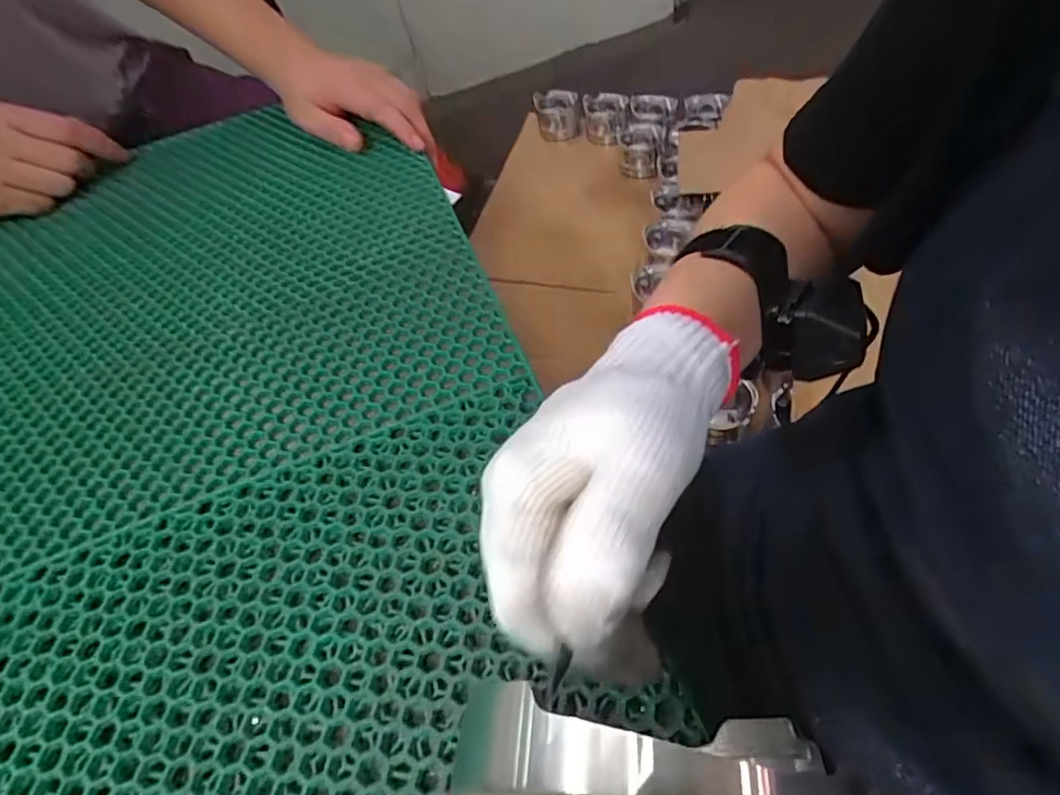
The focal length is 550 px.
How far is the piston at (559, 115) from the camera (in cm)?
146.8
